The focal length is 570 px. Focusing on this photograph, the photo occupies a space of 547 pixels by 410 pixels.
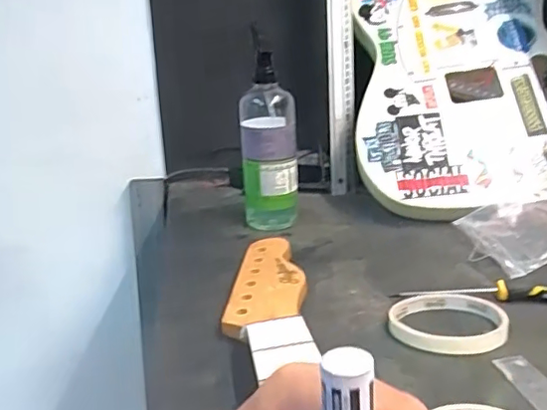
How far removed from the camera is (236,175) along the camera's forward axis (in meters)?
0.879

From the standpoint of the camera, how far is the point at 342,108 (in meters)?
0.807

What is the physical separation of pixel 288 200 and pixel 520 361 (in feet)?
1.163

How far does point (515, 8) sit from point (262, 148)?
0.413 m

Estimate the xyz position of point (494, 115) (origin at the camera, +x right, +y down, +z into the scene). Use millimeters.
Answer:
(279, -112, 702)

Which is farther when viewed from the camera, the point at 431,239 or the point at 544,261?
the point at 431,239

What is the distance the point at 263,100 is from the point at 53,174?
1.830 ft

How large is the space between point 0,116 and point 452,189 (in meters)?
0.788

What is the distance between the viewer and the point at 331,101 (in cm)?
81.8

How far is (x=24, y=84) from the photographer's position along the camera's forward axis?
38.77 inches

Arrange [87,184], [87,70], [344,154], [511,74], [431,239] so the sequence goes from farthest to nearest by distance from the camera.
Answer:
1. [87,184]
2. [87,70]
3. [344,154]
4. [511,74]
5. [431,239]

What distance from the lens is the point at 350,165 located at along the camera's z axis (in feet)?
2.668

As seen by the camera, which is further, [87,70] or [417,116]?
[87,70]

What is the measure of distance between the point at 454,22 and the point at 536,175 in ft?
0.845

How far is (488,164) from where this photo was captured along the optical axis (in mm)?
672

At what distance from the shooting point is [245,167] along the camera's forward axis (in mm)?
696

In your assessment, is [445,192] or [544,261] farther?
[445,192]

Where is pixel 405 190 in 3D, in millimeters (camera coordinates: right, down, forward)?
(159, -17, 679)

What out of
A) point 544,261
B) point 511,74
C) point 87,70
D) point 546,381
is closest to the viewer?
point 546,381

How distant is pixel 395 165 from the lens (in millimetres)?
693

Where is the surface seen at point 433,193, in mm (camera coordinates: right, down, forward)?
(192, -14, 674)

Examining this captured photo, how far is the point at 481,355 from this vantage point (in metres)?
0.431

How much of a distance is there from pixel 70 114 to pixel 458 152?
66.6cm
